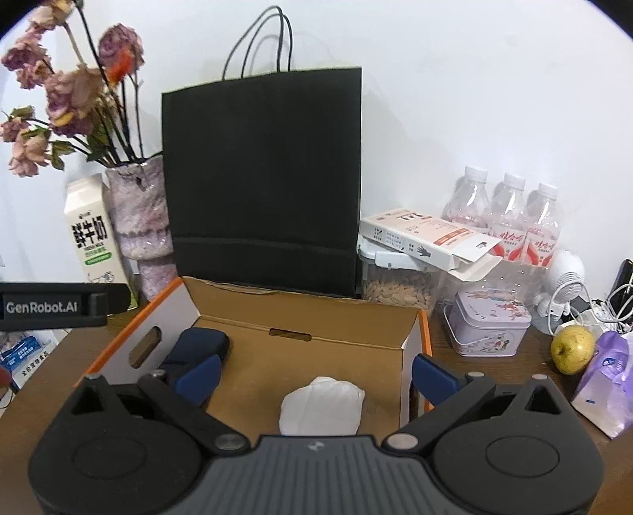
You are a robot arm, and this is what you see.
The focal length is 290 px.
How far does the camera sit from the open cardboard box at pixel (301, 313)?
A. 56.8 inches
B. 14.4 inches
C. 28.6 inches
B
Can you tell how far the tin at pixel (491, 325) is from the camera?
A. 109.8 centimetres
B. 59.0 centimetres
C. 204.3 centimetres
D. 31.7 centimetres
D
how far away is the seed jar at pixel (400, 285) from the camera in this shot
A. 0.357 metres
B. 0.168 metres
A
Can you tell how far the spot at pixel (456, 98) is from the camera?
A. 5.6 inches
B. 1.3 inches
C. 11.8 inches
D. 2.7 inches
C
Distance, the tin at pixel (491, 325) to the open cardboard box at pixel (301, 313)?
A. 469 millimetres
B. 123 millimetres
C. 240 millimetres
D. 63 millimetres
C
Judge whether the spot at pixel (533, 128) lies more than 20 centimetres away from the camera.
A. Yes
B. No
A
